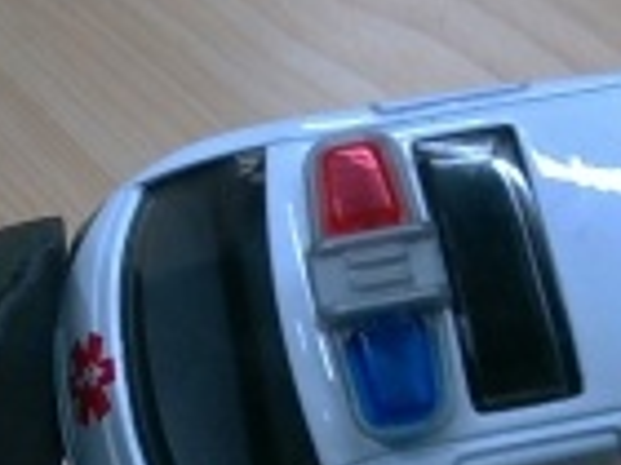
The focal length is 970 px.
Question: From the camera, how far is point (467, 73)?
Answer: about 8.7in

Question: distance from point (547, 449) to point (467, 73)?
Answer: about 6.1in

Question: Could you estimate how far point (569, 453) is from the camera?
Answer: about 3.0in

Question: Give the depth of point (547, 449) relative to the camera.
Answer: about 3.0in

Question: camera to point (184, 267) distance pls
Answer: about 3.4in

